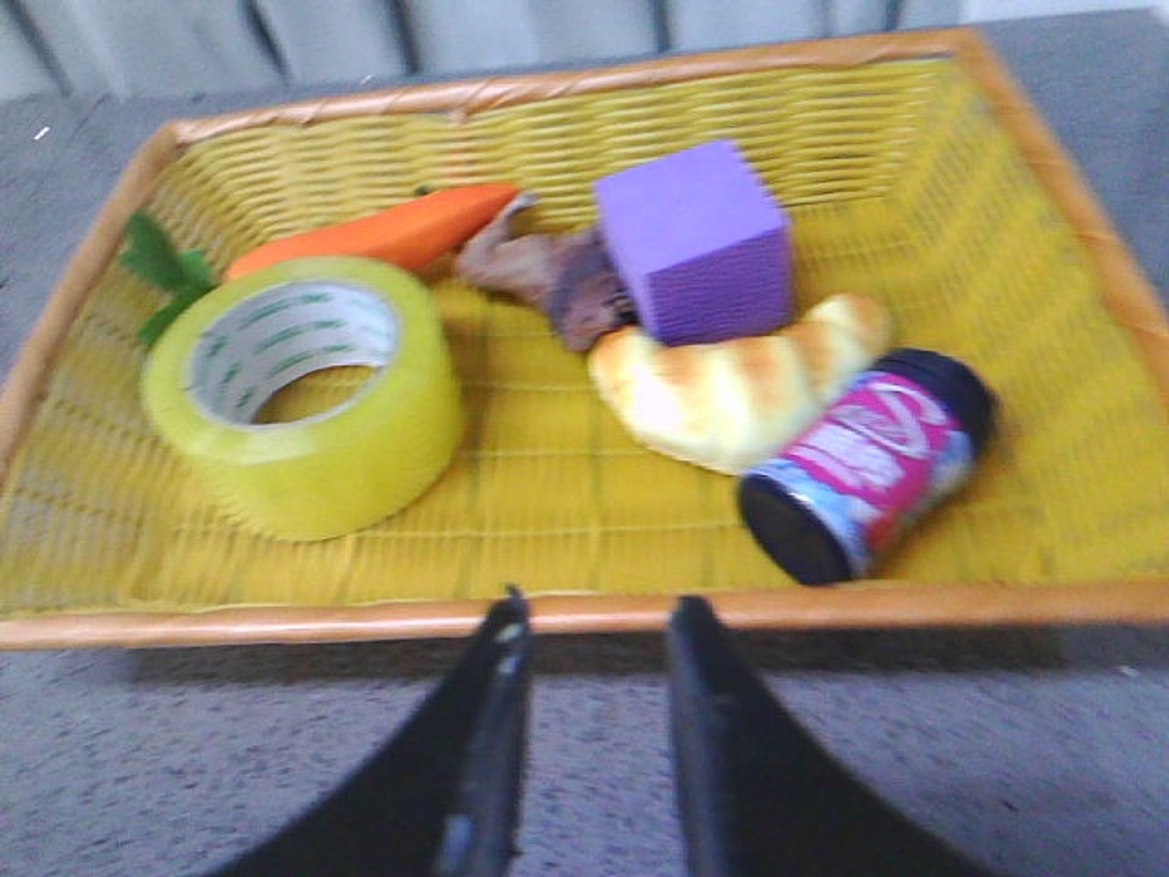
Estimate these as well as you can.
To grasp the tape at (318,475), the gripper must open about 0.101m.
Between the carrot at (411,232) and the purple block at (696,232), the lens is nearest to the purple block.
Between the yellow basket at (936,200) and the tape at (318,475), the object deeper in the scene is the yellow basket.
